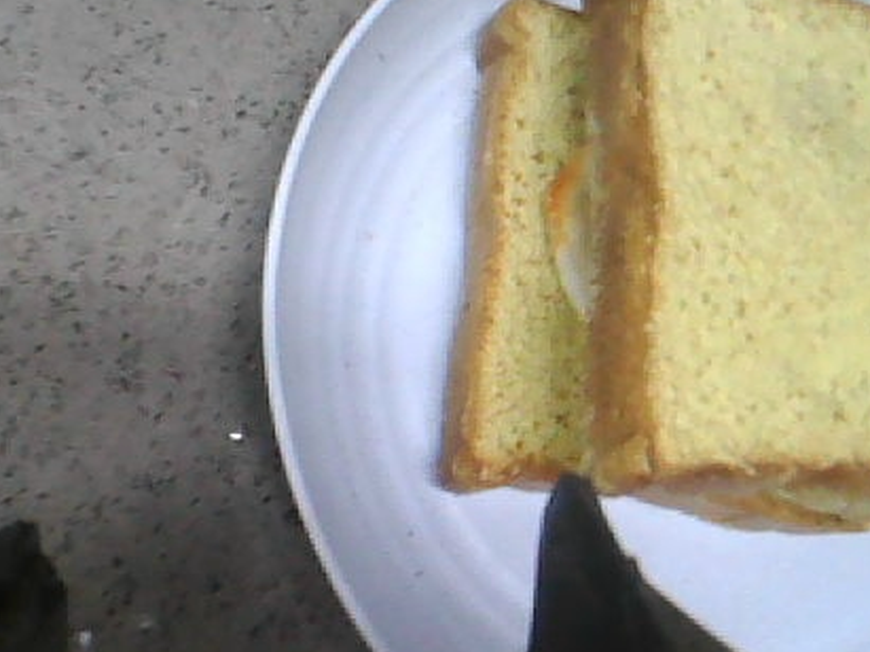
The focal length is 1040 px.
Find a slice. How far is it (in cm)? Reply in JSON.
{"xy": [517, 420], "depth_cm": 22.5}
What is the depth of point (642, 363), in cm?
18.7
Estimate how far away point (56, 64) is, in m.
0.247
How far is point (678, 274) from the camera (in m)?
0.194
